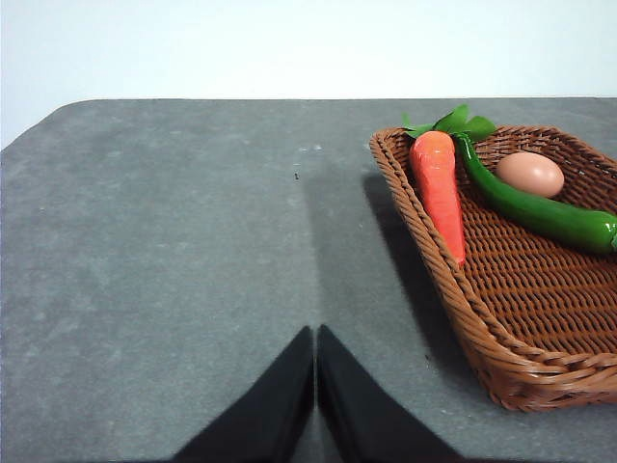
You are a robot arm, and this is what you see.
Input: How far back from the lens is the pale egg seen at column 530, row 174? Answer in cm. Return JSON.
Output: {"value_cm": 39.2}
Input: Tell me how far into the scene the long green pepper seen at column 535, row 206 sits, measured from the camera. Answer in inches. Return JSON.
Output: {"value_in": 14.1}
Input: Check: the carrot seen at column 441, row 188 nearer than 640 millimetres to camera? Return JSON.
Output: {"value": true}
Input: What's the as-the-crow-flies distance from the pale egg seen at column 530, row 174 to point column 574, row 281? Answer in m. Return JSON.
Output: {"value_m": 0.116}
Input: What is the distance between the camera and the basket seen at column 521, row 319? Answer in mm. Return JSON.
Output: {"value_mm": 284}
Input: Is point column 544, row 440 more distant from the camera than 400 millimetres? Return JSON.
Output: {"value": false}
